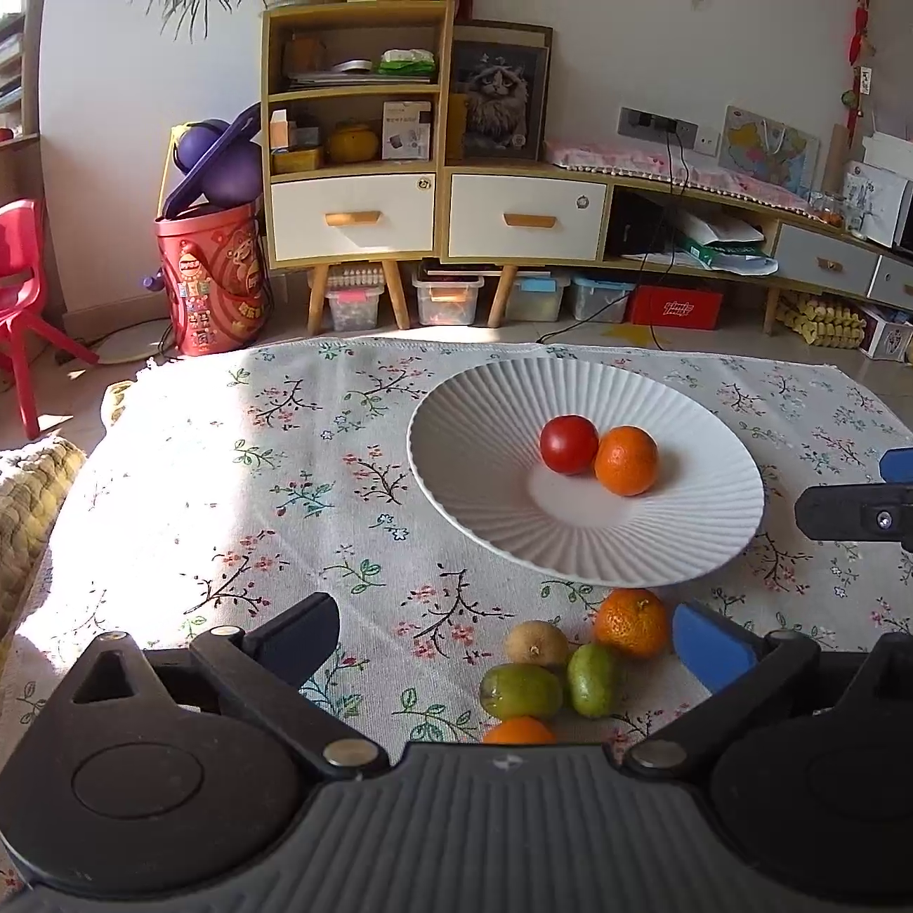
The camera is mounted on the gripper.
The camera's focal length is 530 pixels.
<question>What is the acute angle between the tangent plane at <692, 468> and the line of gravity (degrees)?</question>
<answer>63</answer>
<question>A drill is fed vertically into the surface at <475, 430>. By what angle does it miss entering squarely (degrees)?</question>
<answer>28</answer>
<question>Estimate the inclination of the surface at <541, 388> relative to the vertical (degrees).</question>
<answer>63</answer>
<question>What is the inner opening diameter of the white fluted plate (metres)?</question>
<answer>0.196</answer>
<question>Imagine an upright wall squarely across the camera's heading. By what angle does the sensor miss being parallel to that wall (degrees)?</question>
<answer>38</answer>
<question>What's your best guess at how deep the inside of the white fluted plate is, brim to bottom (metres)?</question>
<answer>0.036</answer>
